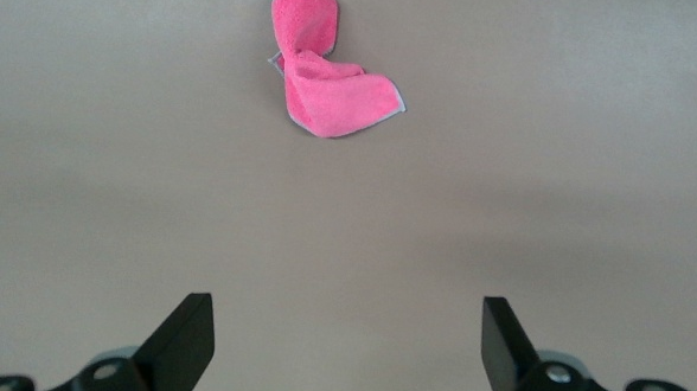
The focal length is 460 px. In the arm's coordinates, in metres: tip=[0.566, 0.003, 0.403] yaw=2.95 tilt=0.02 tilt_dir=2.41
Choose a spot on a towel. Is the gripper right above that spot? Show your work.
Towel: pixel (333, 98)
Where the gripper would land: (363, 146)
Error right in the image ≈ -0.030 m
Error up in the image ≈ 0.061 m
Image right, in the arm's axes = (cos(yaw), sin(yaw)) = (cos(2.95), sin(2.95)) = (-0.982, 0.190)
Image up, in the arm's axes = (-sin(yaw), cos(yaw)) = (-0.190, -0.982)
Move = error right · image right + error up · image up = -0.030 · (-0.982, 0.190) + 0.061 · (-0.190, -0.982) = (0.018, -0.066) m
Goal = tip + move = (0.566, 0.003) + (0.018, -0.066) = (0.584, -0.063) m
Length of the move = √(0.018² + (-0.066)²) = 0.068 m
Lined up (within 0.02 m)? 0.068 ≥ 0.02, so no
